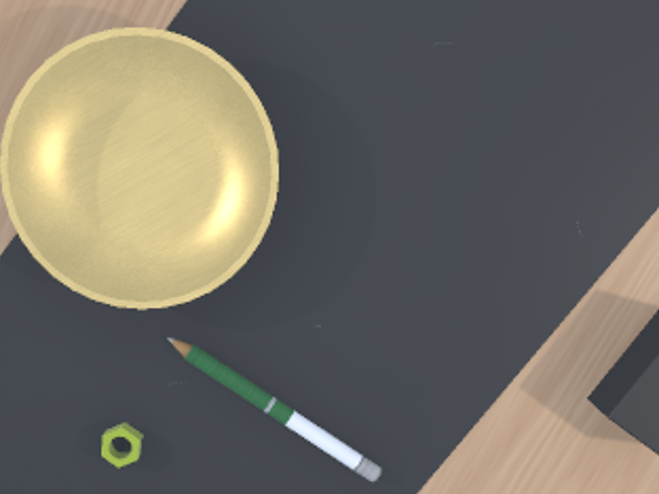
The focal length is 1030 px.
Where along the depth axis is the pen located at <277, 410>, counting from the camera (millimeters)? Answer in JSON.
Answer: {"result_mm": 441}
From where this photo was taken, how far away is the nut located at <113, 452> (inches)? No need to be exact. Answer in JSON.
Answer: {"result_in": 17}
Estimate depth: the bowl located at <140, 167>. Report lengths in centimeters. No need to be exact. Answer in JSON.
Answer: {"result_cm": 43}
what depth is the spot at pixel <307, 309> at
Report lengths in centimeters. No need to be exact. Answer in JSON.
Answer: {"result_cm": 44}
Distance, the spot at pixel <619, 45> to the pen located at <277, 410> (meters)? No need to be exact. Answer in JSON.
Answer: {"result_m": 0.21}
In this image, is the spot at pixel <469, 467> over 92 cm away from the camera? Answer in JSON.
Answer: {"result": false}
